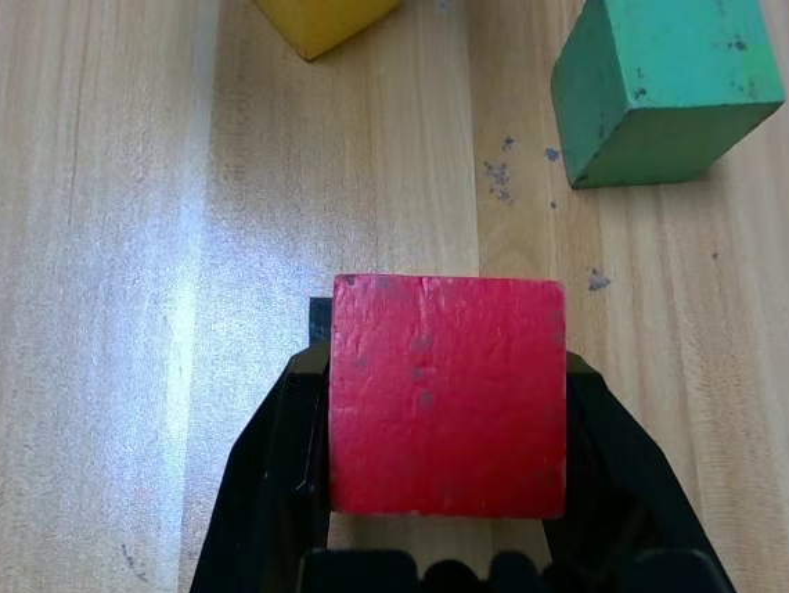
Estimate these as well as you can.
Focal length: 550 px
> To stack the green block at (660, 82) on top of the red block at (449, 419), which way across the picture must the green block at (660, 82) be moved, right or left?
left
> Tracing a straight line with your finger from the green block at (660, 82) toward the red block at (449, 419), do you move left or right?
left
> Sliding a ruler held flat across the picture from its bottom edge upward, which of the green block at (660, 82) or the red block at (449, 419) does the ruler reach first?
the red block
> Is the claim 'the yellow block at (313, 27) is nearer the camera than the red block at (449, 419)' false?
yes
